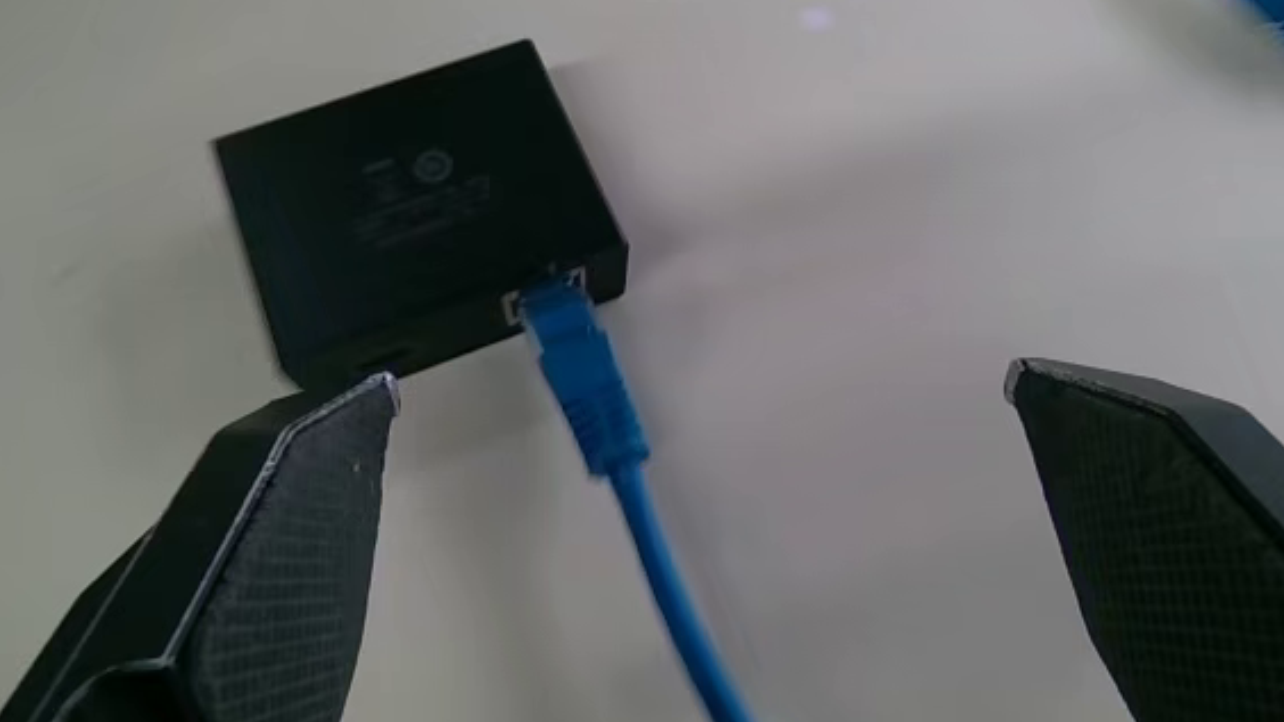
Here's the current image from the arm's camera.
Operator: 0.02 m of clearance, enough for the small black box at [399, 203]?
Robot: no
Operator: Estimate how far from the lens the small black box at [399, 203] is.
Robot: 14.3 cm
